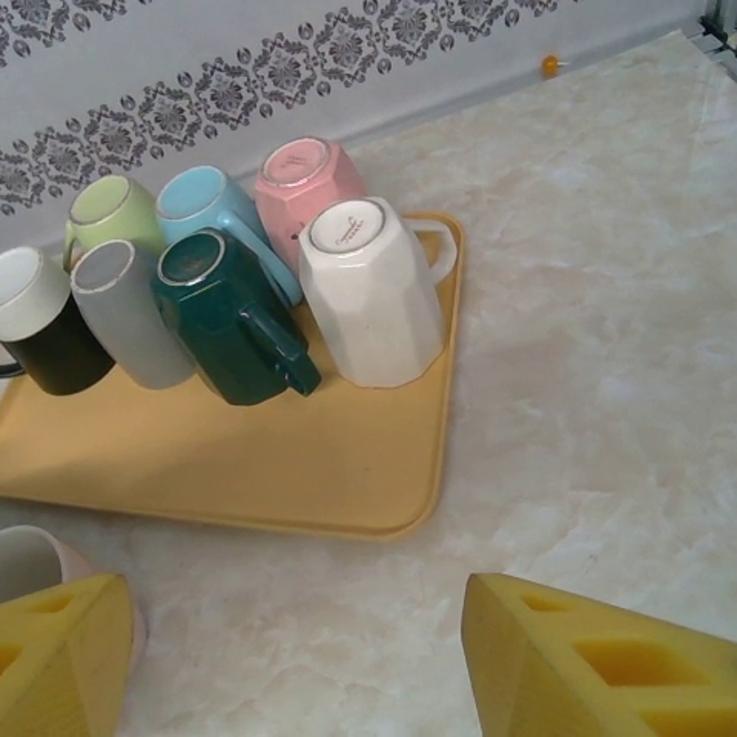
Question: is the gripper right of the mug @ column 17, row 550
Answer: yep

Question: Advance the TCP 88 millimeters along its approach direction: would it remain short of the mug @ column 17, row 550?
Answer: yep

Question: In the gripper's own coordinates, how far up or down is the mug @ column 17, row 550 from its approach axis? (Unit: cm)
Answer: down 15.6

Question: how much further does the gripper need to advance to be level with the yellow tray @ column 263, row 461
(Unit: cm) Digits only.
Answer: 27.7

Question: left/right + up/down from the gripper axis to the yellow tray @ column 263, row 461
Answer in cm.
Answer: left 2.0 and down 16.0

